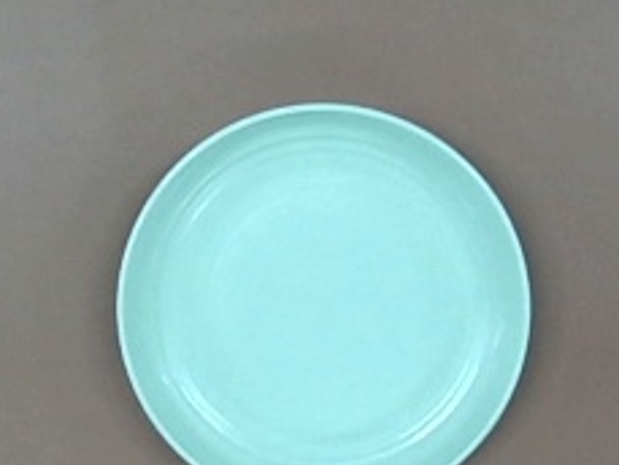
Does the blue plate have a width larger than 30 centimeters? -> no
